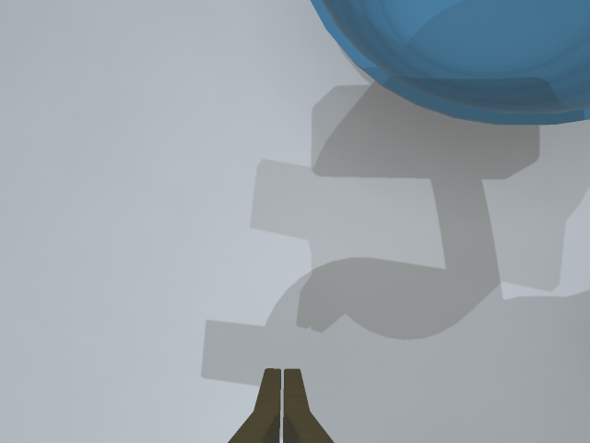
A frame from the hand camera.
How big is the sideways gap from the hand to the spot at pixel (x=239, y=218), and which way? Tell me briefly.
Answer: That's 1.8 cm left.
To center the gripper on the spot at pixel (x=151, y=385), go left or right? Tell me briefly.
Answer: Left, judging by the image.
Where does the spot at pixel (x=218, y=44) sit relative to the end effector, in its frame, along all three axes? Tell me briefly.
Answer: Shift 2.8 cm left, 12.0 cm up and 6.4 cm forward.
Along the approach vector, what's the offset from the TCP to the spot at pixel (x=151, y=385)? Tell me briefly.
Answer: Estimated 3.0 cm.
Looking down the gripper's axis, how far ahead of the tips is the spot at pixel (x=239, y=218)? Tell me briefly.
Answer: About 4.2 cm.
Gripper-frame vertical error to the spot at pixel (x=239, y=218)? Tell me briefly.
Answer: Moving 4.7 cm up aligns it.
